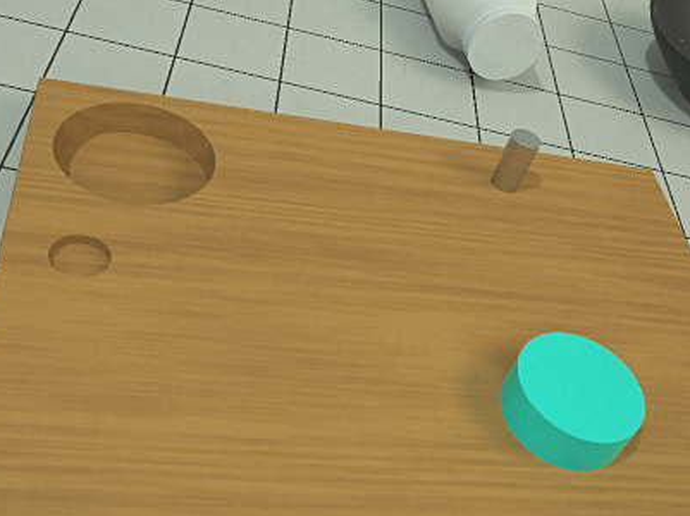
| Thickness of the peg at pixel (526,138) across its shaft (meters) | 0.010 |
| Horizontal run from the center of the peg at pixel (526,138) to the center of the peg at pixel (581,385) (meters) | 0.093 |
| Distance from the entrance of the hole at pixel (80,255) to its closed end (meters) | 0.003 |
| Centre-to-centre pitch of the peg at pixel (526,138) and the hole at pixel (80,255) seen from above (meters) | 0.141 |
